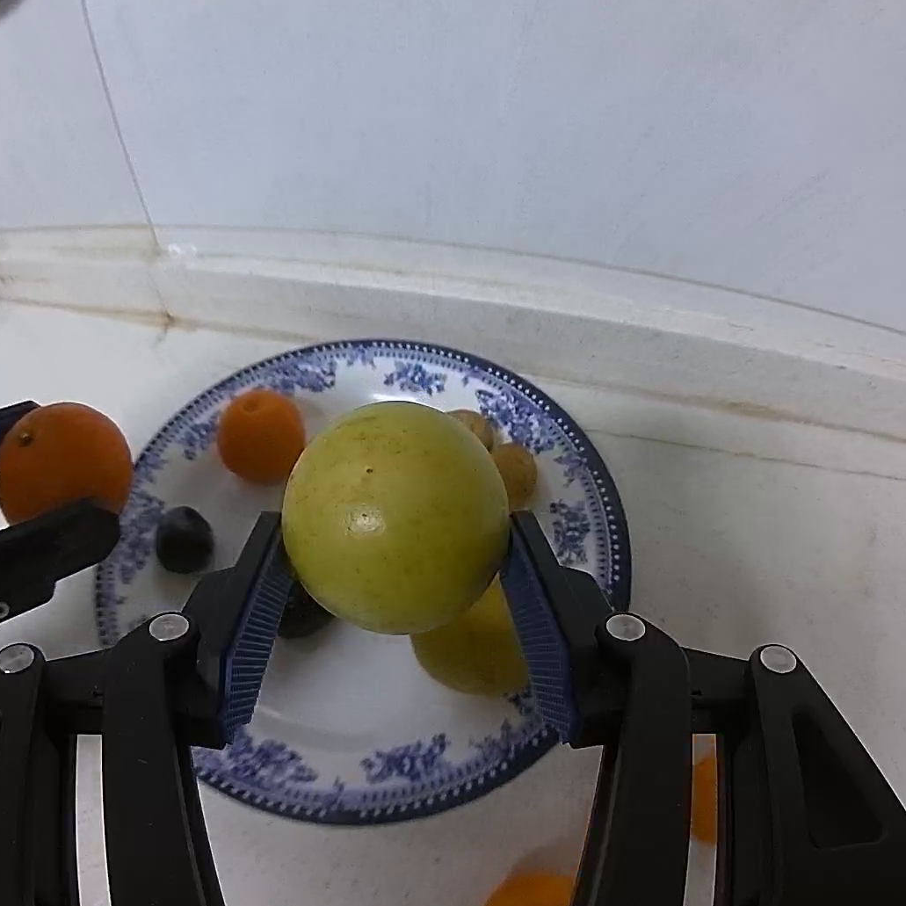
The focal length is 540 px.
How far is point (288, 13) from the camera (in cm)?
18.2
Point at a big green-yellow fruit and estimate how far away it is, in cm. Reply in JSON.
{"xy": [395, 512], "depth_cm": 9.6}
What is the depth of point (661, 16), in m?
0.144
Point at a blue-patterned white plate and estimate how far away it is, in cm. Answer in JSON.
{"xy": [351, 735], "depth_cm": 15.7}
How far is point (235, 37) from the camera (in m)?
0.195
